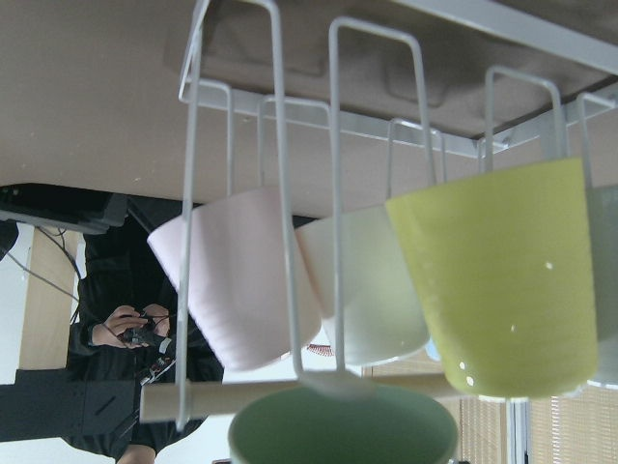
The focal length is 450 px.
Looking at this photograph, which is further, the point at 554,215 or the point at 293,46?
the point at 293,46

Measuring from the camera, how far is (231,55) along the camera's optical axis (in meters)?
0.240

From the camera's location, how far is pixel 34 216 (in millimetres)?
547

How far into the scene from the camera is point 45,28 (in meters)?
0.218

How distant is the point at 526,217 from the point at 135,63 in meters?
0.216

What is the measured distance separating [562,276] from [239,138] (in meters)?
0.268

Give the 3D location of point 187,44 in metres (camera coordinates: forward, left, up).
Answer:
(0.224, 0.061, 0.095)

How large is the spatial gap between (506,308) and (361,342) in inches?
3.91

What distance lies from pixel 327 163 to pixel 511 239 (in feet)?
0.923

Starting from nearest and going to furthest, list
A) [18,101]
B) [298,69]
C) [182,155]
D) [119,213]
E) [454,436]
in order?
[454,436]
[298,69]
[18,101]
[182,155]
[119,213]

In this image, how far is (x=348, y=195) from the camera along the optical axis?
539mm

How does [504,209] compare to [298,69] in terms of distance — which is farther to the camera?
[298,69]

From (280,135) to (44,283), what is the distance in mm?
1045

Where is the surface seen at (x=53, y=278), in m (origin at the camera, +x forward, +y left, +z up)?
(1.031, 0.588, -0.101)

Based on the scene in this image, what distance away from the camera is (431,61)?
24.0 cm

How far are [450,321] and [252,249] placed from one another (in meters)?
0.095

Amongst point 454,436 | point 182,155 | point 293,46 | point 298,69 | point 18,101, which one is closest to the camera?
point 454,436

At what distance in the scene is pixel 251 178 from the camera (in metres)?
0.477

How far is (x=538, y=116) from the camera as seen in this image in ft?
0.993

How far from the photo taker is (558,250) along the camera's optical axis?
15.2 centimetres

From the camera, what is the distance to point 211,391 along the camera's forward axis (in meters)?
0.179

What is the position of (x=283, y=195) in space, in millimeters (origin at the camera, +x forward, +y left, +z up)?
(175, 10, 15)
